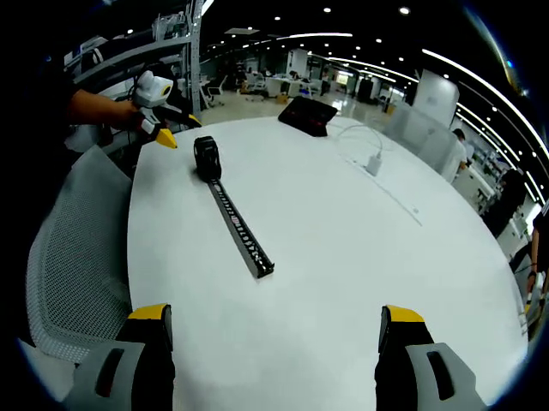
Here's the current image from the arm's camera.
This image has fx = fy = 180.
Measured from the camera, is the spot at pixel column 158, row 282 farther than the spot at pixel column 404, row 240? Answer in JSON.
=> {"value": false}
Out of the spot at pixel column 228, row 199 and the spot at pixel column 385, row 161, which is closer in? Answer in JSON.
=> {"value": "spot at pixel column 228, row 199"}
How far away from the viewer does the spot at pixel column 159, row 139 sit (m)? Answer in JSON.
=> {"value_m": 0.259}
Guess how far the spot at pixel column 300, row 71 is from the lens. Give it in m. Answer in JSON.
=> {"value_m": 3.950}
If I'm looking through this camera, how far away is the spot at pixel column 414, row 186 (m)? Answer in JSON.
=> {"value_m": 0.431}
